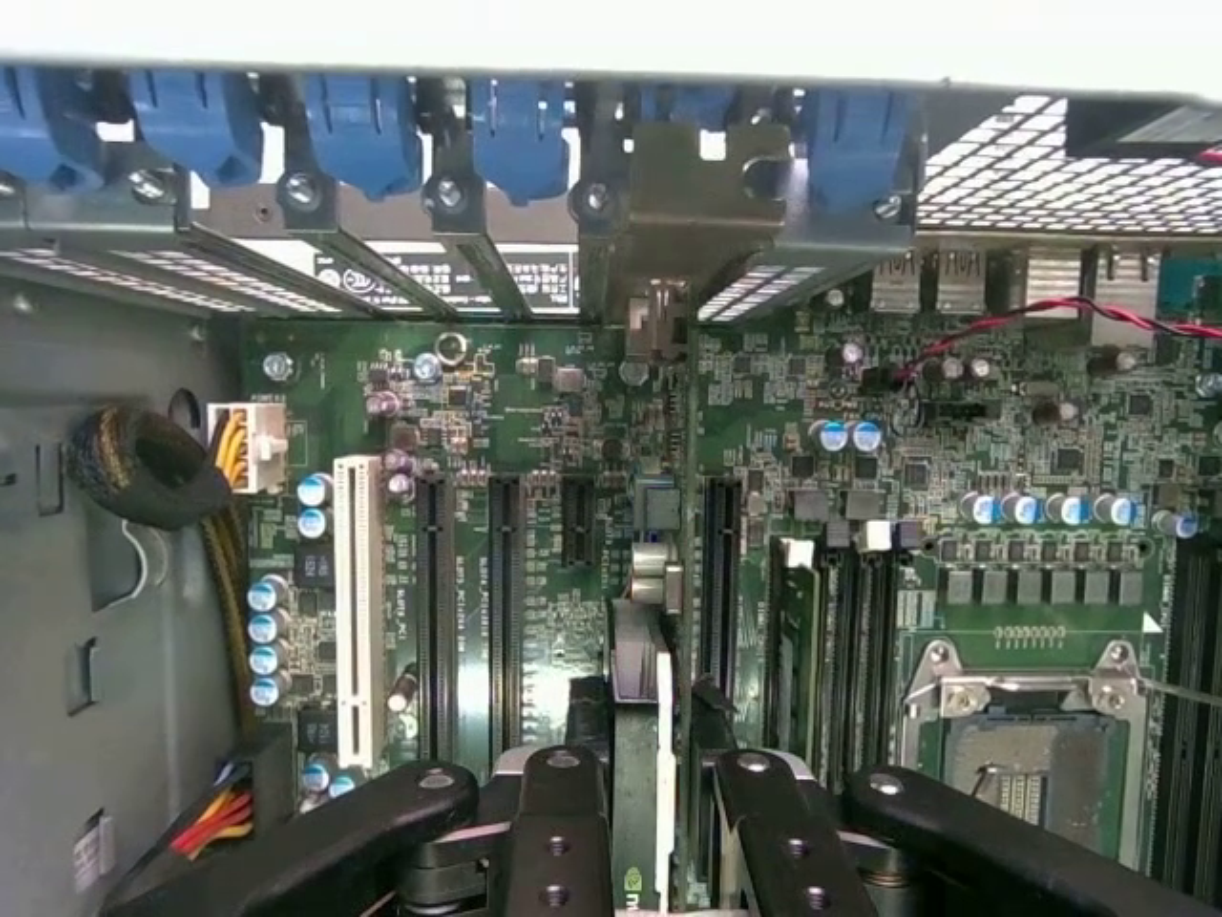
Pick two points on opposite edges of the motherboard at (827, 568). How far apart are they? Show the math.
True span ≈ 27.8 cm
Opposite edges: (251, 526), (1190, 595)
Span in the image = √((1190 − 251)² + (595 − 526)²) = 942 px
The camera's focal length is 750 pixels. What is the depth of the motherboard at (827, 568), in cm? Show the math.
Depth = focal length × true span ÷ span in the image = 750 × 27.8 ÷ 942 = 22.1 cm
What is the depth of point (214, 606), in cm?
21.0
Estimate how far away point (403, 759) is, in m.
0.218
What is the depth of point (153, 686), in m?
0.181
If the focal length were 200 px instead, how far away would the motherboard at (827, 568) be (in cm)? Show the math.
Depth = focal length × true span ÷ span in the image = 200 × 27.8 ÷ 942 = 5.9 cm
